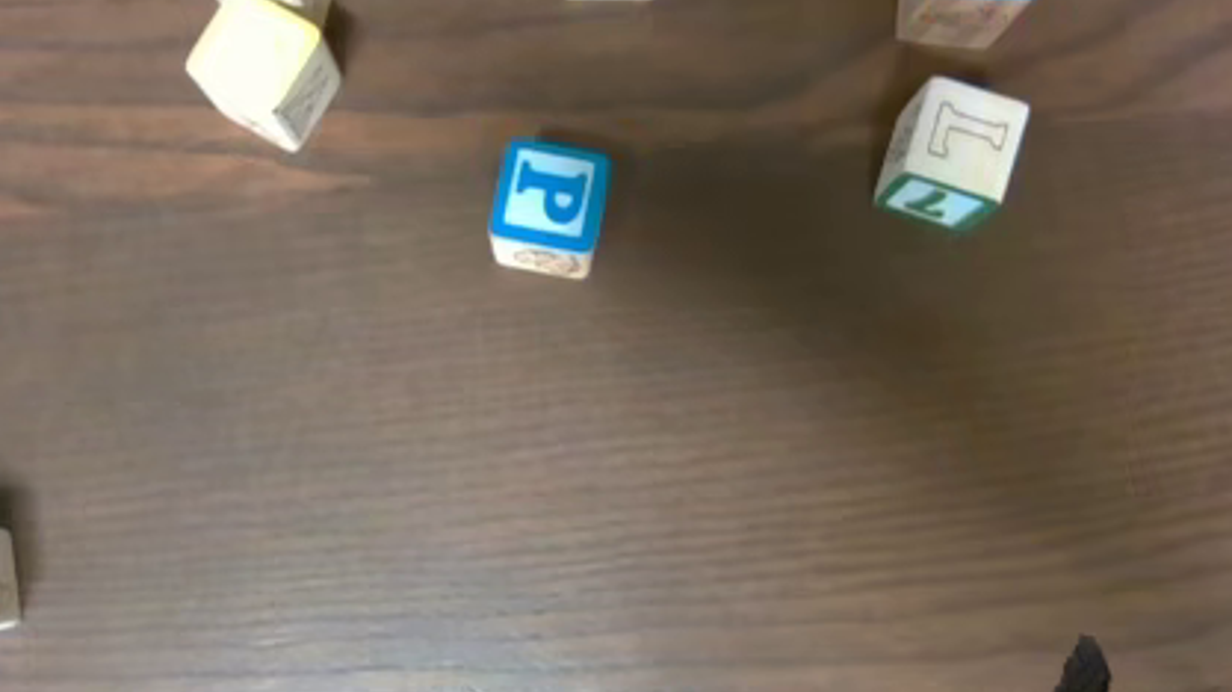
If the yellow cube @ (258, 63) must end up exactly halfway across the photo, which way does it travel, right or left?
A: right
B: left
A: right
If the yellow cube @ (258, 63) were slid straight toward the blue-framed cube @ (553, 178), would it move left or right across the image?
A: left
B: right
B: right
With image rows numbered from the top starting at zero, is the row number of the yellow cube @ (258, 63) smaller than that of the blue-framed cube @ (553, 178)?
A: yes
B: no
A: yes
